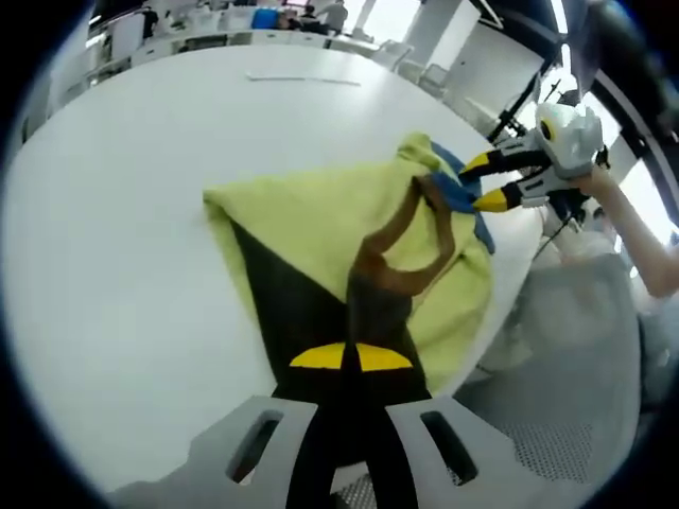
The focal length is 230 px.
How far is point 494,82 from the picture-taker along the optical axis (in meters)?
2.829

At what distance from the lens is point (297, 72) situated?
0.413 metres

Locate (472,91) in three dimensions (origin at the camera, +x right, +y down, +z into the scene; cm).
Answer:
(259.0, -331.6, 331.6)

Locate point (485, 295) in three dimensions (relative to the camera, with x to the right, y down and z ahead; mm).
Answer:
(138, 46, 195)

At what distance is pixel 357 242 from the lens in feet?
0.556

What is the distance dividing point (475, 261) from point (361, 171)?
15.3 cm

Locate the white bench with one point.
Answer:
[117,233]

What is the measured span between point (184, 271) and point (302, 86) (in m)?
0.419

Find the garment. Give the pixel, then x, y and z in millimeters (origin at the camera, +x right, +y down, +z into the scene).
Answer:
(340, 233), at (-6, -12, 166)

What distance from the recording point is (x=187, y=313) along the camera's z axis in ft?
0.370

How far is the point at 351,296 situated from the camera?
0.453 ft

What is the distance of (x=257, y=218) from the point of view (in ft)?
0.486

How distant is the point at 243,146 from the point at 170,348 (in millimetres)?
206

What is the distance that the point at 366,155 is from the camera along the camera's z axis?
268mm

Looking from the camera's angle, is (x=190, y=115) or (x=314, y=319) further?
(x=190, y=115)

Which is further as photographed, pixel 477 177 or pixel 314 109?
pixel 314 109

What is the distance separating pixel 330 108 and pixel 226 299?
33.6 centimetres

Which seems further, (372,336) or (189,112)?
(189,112)

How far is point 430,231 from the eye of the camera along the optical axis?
0.204 m
